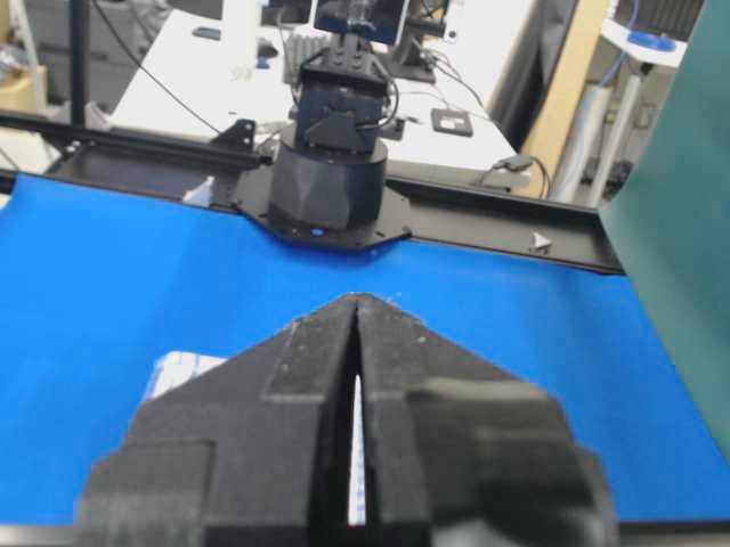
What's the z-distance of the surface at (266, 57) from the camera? That's 1.418 meters.
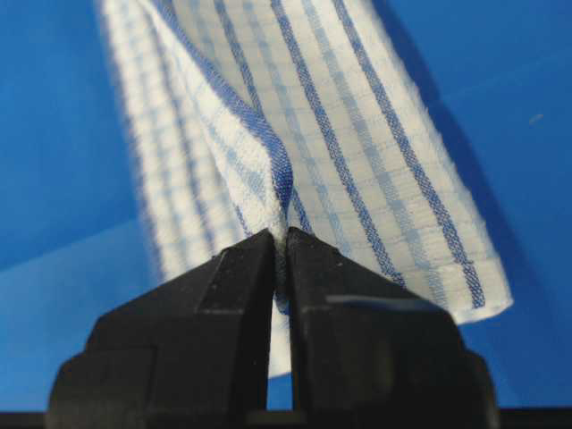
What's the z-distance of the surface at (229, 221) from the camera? That's 0.263 meters.
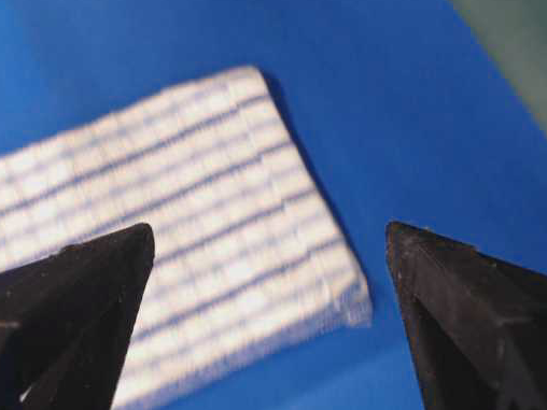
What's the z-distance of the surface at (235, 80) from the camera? That's 0.347 meters.
